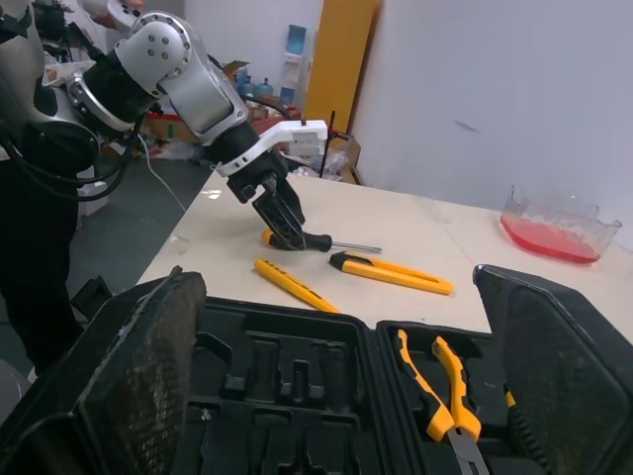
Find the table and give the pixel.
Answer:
(396,223)

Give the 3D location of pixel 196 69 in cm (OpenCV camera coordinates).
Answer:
(-10.7, -15.1, 34.4)

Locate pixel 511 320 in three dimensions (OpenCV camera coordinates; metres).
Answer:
(0.042, 0.017, 0.083)

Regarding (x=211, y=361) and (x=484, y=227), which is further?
(x=484, y=227)

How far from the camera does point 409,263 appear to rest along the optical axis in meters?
0.494

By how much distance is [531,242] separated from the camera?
0.611 meters

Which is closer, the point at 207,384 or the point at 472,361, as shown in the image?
the point at 207,384

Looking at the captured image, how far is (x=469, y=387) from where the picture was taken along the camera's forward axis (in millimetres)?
276

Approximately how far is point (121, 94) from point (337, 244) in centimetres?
28.6

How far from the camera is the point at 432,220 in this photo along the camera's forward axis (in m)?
0.662

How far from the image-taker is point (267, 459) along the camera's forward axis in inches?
8.00

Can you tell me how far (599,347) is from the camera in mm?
59

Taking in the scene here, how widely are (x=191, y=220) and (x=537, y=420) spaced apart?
1.481 feet

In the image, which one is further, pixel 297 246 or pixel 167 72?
pixel 297 246

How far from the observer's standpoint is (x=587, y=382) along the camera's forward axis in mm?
60

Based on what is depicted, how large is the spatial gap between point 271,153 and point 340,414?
0.256 m

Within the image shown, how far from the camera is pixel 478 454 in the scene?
0.226 meters

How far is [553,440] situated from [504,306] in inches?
1.08
